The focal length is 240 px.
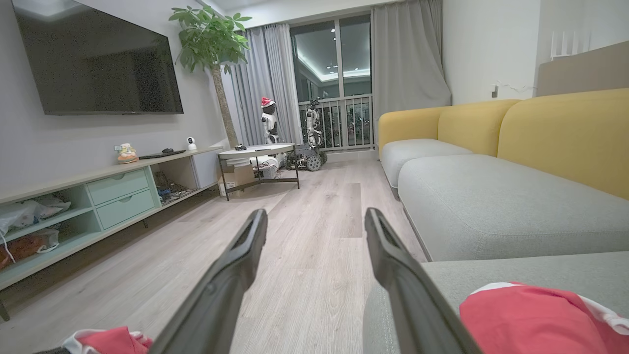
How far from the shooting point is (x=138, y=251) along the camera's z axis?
155.3 centimetres

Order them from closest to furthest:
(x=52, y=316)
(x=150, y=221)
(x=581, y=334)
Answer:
(x=581, y=334) < (x=52, y=316) < (x=150, y=221)

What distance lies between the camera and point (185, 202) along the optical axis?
2.554m

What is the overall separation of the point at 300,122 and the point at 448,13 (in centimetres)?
244.9

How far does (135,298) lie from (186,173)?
1.351m

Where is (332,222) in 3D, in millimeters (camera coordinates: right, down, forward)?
(122, 308, 1651)

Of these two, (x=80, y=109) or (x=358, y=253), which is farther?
(x=80, y=109)

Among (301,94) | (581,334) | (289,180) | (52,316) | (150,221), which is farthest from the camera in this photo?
(301,94)

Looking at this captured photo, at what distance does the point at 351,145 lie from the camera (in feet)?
13.421

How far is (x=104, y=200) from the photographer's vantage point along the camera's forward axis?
57.10 inches

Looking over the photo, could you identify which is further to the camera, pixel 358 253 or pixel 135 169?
pixel 135 169

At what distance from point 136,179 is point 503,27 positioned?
118.94 inches

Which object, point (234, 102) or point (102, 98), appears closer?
point (102, 98)

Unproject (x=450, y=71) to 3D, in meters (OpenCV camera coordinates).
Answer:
(1.737, -1.346, 3.120)

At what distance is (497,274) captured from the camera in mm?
438

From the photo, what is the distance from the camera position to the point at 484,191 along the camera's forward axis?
87.7 cm

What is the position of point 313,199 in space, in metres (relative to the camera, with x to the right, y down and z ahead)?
(-0.003, 0.205, 2.186)

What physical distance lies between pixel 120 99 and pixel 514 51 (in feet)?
9.941

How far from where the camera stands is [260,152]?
2339 millimetres

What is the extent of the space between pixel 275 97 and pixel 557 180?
11.616 ft

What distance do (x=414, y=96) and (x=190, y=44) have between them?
2.834 m

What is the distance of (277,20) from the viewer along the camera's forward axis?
3575 mm

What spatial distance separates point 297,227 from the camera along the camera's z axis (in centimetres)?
163.2
